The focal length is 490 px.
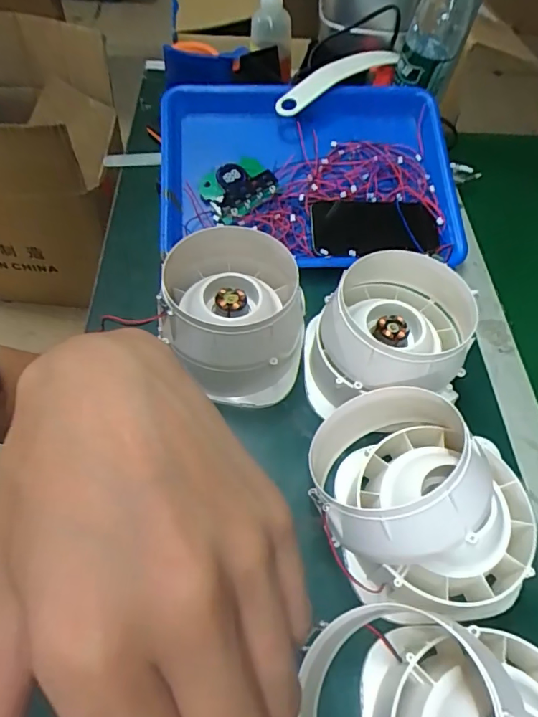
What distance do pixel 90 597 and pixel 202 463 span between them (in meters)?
0.044

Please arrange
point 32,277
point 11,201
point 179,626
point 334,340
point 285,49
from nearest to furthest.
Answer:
1. point 179,626
2. point 334,340
3. point 285,49
4. point 11,201
5. point 32,277

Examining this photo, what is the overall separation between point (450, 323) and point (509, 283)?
0.689 m

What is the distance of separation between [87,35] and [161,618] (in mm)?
1411

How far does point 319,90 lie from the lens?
0.573 m

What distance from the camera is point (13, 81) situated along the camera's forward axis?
1.287 meters

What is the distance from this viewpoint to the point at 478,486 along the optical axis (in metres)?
0.321

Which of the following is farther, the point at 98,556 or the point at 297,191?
the point at 297,191

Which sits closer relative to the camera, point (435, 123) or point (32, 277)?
point (435, 123)

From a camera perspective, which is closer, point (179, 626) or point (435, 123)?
point (179, 626)

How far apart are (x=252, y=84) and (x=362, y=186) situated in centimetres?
17.8

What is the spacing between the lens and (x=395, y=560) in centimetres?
32.4

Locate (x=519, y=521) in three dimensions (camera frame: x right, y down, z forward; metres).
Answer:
(0.183, 0.119, 0.358)

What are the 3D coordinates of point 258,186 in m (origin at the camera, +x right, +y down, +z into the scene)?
(-0.012, -0.198, 0.561)

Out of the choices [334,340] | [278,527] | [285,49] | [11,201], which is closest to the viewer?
[278,527]

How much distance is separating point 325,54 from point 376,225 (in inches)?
9.21

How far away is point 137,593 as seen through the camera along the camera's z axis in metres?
0.106

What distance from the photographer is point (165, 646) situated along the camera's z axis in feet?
0.341

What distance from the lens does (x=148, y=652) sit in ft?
0.338

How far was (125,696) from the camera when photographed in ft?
0.332

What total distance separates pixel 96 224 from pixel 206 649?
1208 millimetres

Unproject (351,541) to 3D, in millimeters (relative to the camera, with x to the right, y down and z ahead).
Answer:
(57, 126, 338)

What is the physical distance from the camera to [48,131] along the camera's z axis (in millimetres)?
938
